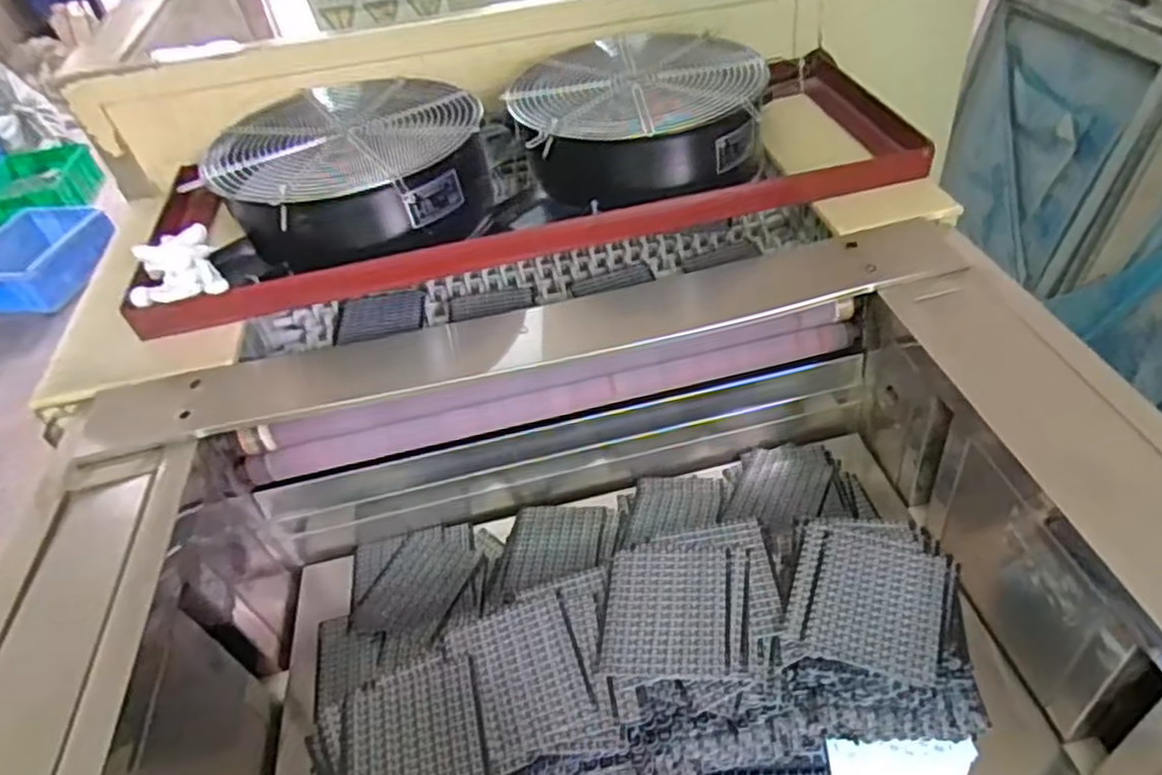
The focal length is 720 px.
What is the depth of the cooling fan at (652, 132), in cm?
93.5
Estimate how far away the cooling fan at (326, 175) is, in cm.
87.5
